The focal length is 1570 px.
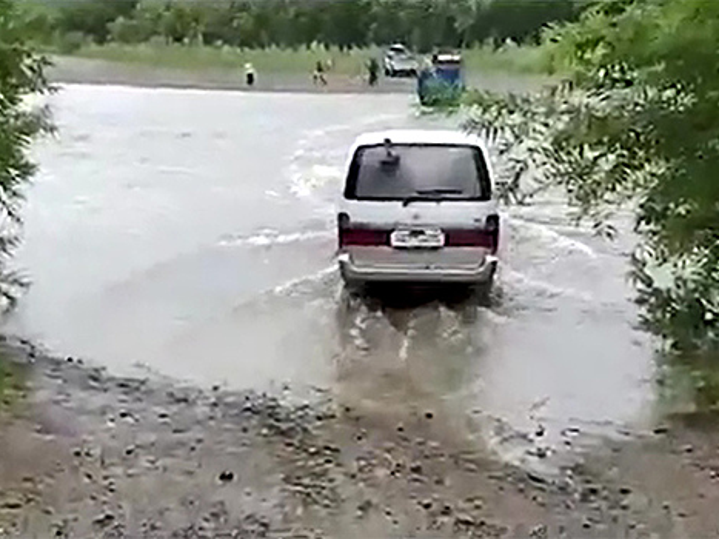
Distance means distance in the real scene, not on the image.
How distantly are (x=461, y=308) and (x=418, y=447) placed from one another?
5.91 m

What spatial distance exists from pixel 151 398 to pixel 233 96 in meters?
38.7

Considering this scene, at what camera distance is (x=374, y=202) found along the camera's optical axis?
1496cm

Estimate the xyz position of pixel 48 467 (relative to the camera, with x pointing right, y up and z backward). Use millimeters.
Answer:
(-1749, -1113, -8914)

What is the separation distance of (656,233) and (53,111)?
562cm

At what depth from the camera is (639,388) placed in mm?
12060

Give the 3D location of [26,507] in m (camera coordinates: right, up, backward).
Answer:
(-1.65, -1.18, -7.89)

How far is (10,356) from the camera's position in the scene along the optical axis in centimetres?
1303

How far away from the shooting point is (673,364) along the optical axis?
12068 millimetres

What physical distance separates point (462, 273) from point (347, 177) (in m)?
1.45

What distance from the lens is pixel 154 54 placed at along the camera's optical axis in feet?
191

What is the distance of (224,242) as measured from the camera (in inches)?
816

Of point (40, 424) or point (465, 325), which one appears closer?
point (40, 424)

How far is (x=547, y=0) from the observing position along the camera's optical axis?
48.5 ft

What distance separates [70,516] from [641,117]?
5.46 meters

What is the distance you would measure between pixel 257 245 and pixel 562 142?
9.07 m

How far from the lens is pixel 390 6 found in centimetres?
3609

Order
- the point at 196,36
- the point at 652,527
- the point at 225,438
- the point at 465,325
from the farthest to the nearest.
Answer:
the point at 196,36
the point at 465,325
the point at 225,438
the point at 652,527

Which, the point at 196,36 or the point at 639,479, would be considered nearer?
the point at 639,479

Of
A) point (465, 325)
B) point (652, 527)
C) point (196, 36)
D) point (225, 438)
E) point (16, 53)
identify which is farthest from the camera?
point (196, 36)

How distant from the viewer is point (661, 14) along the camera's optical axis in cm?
1053

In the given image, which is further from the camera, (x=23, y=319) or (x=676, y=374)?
(x=23, y=319)

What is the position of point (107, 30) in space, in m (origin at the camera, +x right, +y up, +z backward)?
(-8.96, 8.50, -56.22)
